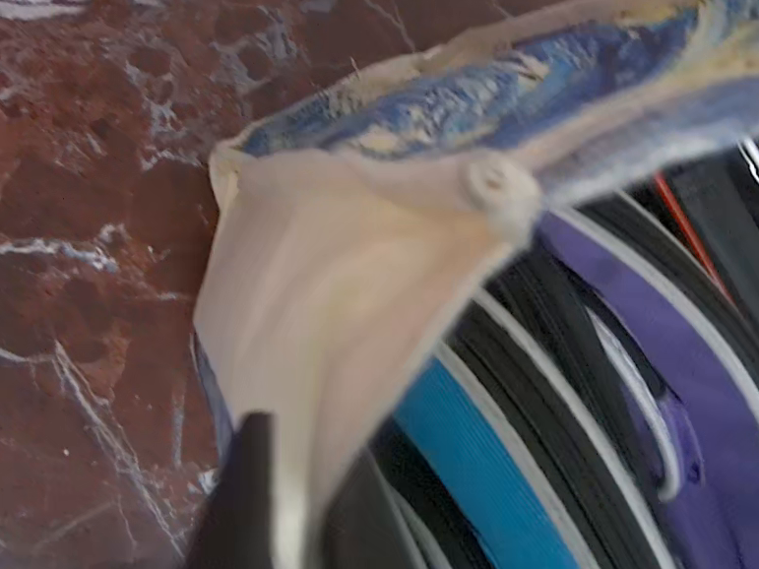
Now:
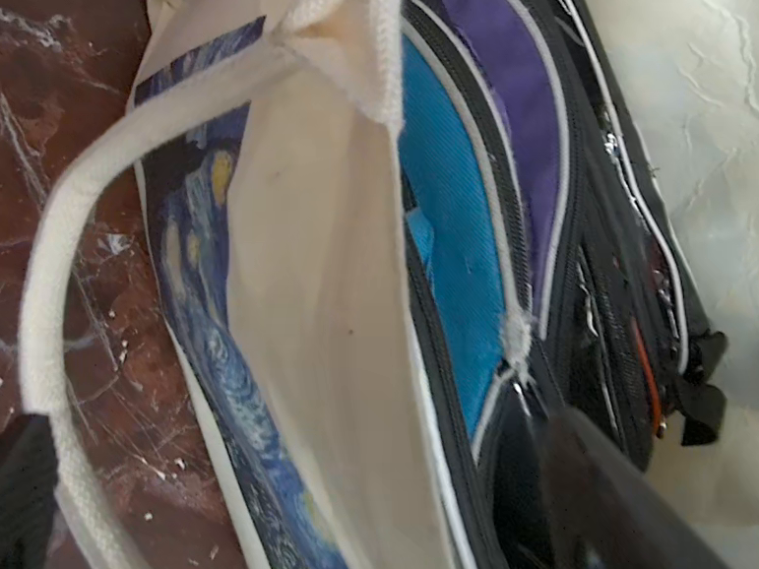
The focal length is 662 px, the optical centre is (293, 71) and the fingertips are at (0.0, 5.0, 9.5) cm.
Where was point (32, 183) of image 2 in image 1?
[105, 438]
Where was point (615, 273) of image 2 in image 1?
out of view
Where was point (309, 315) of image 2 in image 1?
out of view
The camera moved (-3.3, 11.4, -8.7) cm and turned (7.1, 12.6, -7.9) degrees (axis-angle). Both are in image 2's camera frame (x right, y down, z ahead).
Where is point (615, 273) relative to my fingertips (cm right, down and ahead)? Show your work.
Match in image 1: out of view, so can't triangulate
Depth ≈ 29.8 cm
Right of the camera ≈ 14.6 cm
Down from the camera ≈ 8.5 cm
From the fingertips = (right, down, depth) − fingertips = (14.6, 8.5, 29.8) − (0.0, 5.0, 9.5) = (14.6, 3.5, 20.3) cm
Between the fingers? no
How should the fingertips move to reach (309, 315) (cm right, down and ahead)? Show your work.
Match in image 1: out of view, so can't triangulate
Depth ≈ 15.1 cm
Right of the camera ≈ 0.4 cm
Down from the camera ≈ 5.2 cm
From the fingertips = (right, down, depth) − fingertips = (0.4, 5.2, 15.1) − (0.0, 5.0, 9.5) = (0.4, 0.2, 5.6) cm
Between the fingers? no
